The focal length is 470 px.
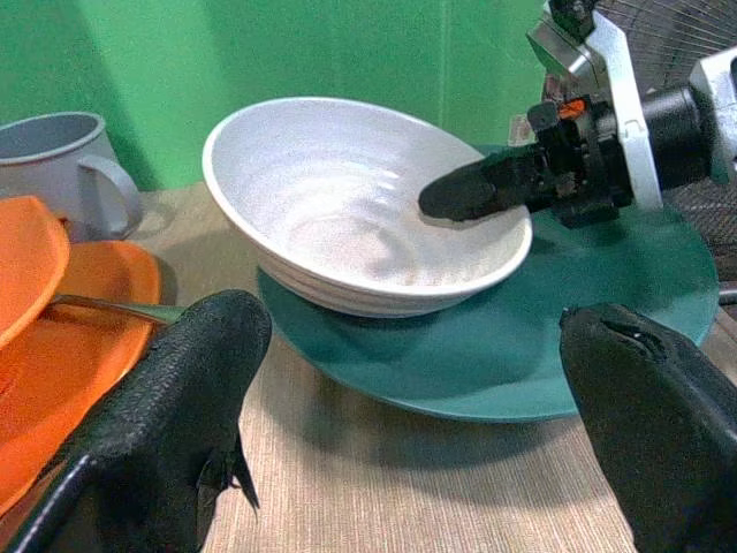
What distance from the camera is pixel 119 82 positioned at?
34.0cm

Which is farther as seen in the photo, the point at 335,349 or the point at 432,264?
the point at 432,264

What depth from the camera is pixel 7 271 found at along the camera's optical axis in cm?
23.9

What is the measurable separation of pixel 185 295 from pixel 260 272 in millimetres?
78

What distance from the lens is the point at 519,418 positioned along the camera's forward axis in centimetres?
17.5

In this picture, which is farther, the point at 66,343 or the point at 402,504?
the point at 66,343

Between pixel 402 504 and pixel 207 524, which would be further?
pixel 402 504

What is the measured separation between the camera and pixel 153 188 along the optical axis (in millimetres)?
390

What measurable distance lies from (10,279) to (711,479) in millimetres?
288

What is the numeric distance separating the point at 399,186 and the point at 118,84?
0.747ft

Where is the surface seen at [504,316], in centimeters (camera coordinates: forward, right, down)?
(24.2, 6.8, 2.1)

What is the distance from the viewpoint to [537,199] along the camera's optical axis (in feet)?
0.743

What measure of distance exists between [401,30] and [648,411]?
0.335m

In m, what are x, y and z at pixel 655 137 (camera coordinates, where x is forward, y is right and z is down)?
(0.189, 0.115, -0.056)

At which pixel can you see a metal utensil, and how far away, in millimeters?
(108, 305), 238 millimeters

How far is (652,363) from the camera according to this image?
7.1 cm

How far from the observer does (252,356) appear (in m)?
0.093

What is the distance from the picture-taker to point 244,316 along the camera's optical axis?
90 millimetres
